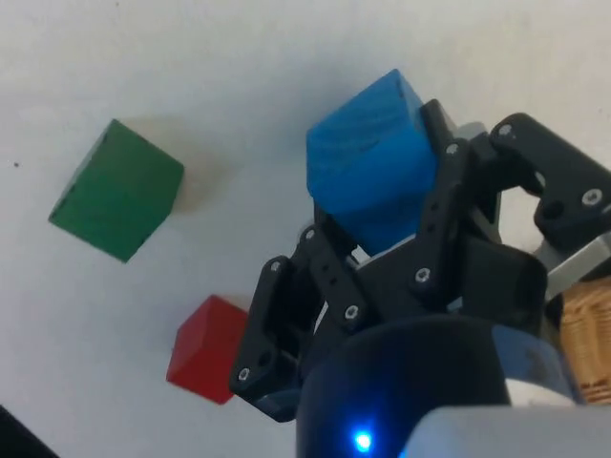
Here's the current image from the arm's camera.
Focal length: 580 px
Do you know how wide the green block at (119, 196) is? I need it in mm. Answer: Something like 50 millimeters.
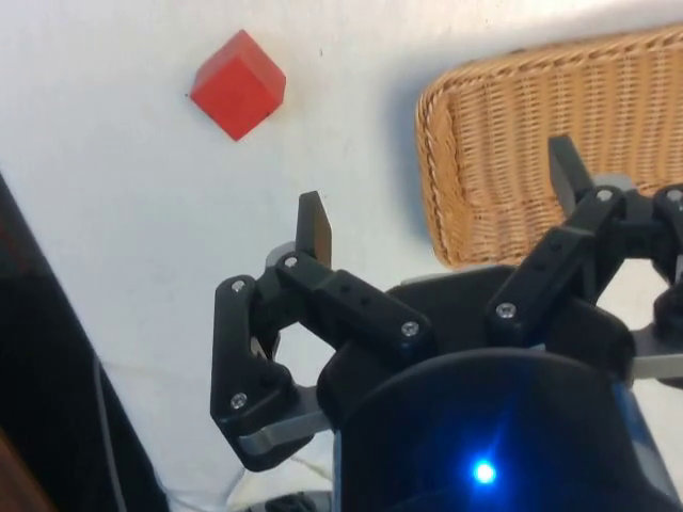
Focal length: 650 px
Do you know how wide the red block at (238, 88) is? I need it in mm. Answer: Something like 64 millimeters.
